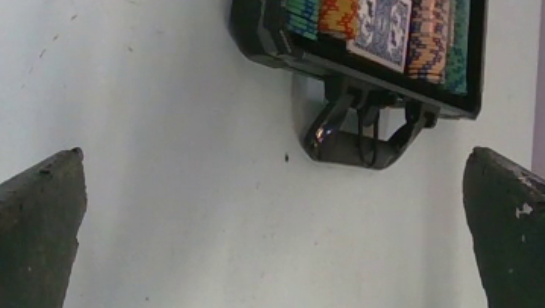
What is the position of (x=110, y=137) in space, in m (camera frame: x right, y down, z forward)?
(-0.088, -0.010, 0.358)

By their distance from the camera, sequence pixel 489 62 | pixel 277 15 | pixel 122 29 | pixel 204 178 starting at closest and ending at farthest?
1. pixel 122 29
2. pixel 277 15
3. pixel 204 178
4. pixel 489 62

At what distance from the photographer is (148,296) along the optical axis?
15.33 inches

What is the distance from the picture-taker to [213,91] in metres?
0.42

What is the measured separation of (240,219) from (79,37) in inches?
6.71

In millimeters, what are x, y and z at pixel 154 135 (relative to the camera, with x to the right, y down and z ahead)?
(-69, -11, 382)

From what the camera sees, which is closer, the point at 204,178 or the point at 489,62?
the point at 204,178

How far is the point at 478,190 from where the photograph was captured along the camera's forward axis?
13.5 centimetres

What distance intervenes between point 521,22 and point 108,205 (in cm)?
69.6

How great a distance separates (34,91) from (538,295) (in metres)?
0.27

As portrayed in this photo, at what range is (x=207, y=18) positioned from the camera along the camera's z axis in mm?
408

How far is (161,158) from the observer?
0.39 metres

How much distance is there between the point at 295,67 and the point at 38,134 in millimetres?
179

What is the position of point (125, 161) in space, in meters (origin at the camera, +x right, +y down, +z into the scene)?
(-0.082, 0.004, 0.368)

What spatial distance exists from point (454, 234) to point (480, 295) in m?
0.12

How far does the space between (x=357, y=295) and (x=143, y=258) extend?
24.6 cm

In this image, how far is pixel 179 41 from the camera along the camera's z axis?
0.39 metres

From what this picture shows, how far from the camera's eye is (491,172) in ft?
0.42

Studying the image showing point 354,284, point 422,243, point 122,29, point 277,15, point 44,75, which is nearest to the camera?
point 44,75

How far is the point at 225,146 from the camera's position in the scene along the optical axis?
1.412ft

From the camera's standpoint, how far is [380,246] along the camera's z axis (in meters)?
0.60

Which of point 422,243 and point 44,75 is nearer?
point 44,75

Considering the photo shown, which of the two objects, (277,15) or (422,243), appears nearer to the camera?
(277,15)
